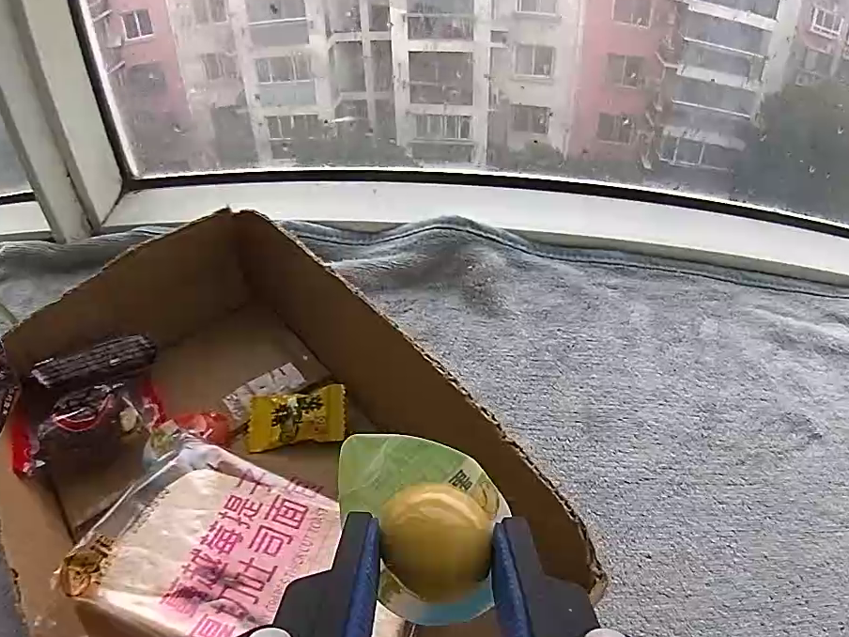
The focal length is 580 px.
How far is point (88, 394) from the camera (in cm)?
24.4
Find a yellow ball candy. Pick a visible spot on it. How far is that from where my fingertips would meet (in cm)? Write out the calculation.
Where the fingertips would meet: pixel (433, 545), depth ≈ 12.9 cm
Yellow ball candy: pixel (433, 528), depth ≈ 12.0 cm
Ahead = object depth − fingertip depth = 12.0 − 12.9 = -0.9 cm
Right of the fingertips ≈ 0.0 cm
Down from the fingertips ≈ -0.6 cm
Straight-line distance = √(ahead² + right² + down²) = √((-0.9)² + 0.0² + (-0.6)²) = 1.1 cm
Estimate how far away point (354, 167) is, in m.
0.37
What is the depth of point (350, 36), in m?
0.30
